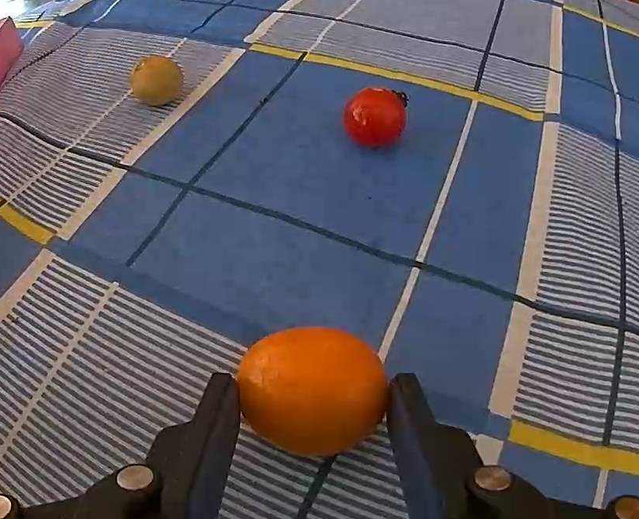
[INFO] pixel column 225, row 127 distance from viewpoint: 21 centimeters
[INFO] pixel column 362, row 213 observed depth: 18 centimeters
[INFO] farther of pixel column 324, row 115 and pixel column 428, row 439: pixel column 324, row 115
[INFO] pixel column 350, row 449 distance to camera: 13 centimeters
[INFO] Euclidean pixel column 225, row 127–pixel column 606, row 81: 22 centimeters
